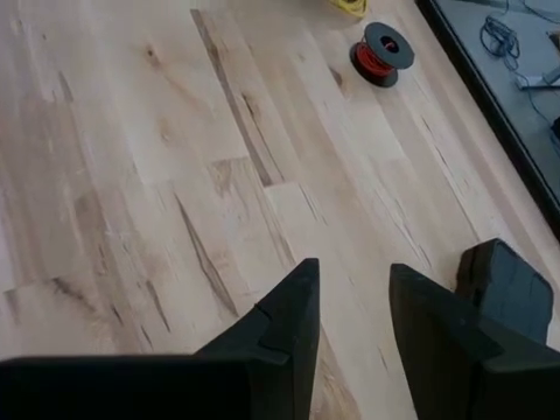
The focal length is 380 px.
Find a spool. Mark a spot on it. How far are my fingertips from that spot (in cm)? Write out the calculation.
Where the fingertips would meet: pixel (358, 277), depth ≈ 10.9 cm
Spool: pixel (383, 56), depth ≈ 41.2 cm
Ahead = object depth - fingertip depth = 41.2 - 10.9 = 30.3 cm
Right of the fingertips ≈ 5.7 cm
Down from the fingertips ≈ -18.9 cm
Distance = √(ahead² + right² + down²) = √(30.3² + 5.7² + (-18.9)²) = 36.2 cm
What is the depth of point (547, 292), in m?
0.367
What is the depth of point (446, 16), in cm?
55.4
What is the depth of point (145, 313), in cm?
23.9
